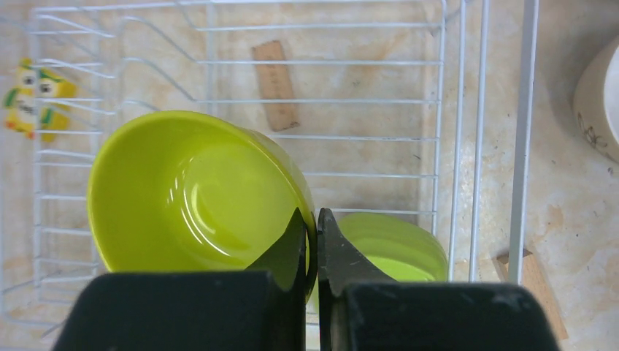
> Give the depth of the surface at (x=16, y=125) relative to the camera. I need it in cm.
29.8cm.
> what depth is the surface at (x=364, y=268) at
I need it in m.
0.081m.
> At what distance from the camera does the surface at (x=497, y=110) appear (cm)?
26.7cm.
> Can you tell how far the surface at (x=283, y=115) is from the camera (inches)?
10.8in.
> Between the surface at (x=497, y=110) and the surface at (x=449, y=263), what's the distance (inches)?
5.4in.
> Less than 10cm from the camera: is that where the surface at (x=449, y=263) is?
No.
